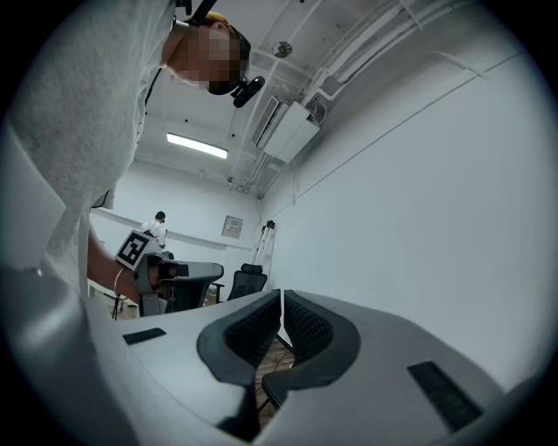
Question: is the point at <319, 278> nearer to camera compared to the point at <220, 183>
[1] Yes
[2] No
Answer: 1

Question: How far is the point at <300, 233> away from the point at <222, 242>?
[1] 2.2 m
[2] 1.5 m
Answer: 1

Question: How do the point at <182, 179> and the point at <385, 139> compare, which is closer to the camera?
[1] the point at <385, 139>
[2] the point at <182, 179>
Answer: 1

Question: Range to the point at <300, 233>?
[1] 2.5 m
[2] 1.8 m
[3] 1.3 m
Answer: 2

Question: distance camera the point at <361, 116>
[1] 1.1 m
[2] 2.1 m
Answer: 1

